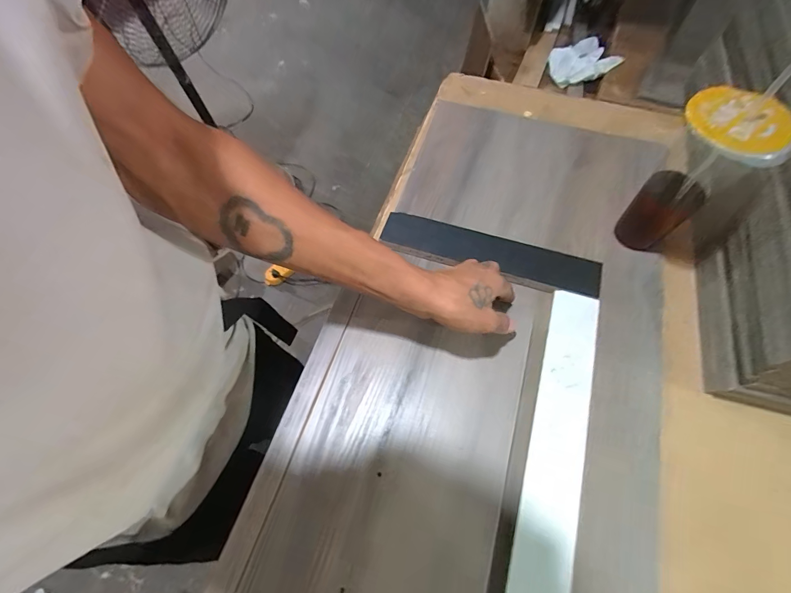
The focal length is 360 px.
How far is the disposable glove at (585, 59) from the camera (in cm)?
142.8
